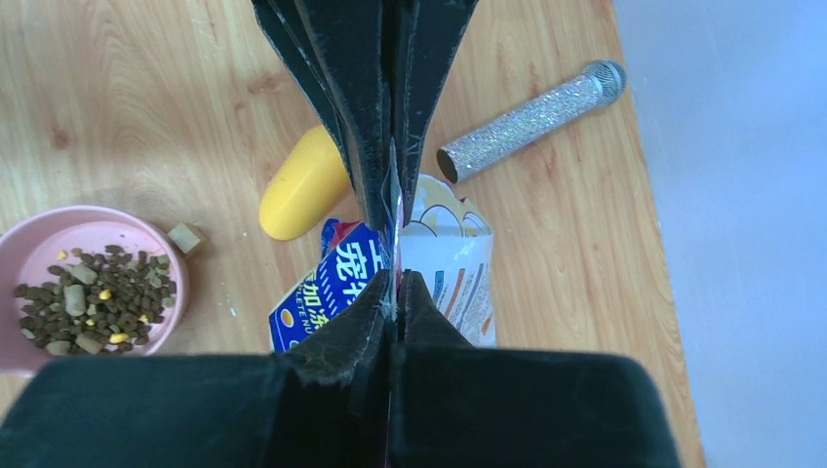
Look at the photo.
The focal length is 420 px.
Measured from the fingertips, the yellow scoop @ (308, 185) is 24.0 cm away.
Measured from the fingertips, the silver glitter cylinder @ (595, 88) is 39.7 cm away.
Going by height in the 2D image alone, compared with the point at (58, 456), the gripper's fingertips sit higher.
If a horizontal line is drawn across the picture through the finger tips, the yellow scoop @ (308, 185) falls above it.
